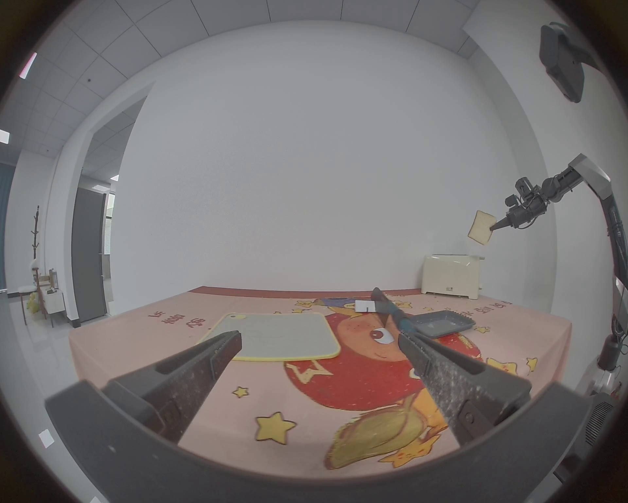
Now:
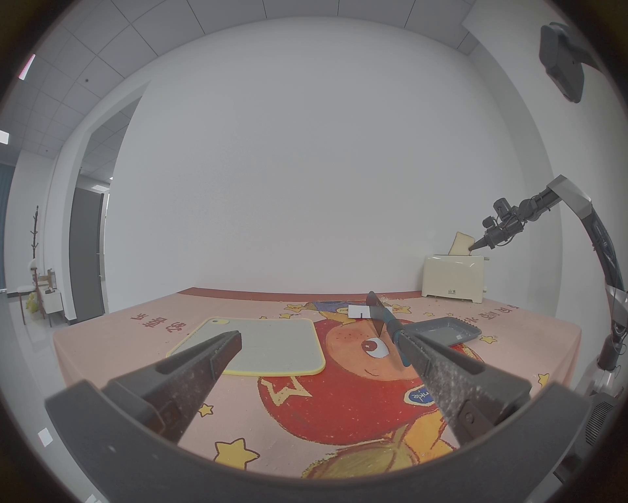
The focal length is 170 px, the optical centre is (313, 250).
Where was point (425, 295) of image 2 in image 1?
[424, 292]
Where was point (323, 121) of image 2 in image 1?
[329, 127]
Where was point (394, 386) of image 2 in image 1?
[400, 365]
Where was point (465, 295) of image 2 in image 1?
[462, 292]
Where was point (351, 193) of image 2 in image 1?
[355, 196]
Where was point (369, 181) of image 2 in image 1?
[372, 185]
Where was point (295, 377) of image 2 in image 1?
[316, 360]
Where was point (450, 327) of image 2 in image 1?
[447, 319]
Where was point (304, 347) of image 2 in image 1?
[319, 336]
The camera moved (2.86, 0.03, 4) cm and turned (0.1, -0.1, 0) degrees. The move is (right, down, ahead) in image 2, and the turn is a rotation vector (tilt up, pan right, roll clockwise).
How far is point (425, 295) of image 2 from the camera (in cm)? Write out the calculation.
Same point in image 1: (424, 292)
Lens distortion: too large to triangulate
Estimated depth: about 55.4 cm
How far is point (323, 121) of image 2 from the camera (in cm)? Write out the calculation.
Same point in image 1: (329, 127)
Lens distortion: too large to triangulate
Estimated depth: about 61.3 cm
